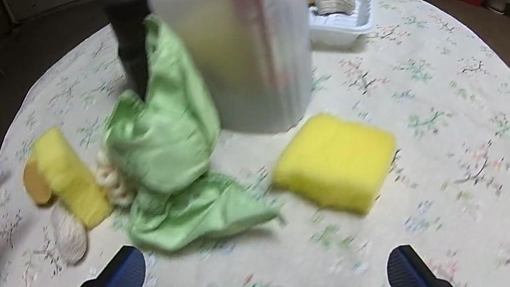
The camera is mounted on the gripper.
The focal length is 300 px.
Operator: If each half of the frame held a separate inventory, which half's inventory, right or left, would be missing the yellow sponge located at (335,163)?
Robot: left
Operator: Is a rightward sweep from the image centre the one that risks meeting the yellow sponge located at (335,163)?
Robot: yes
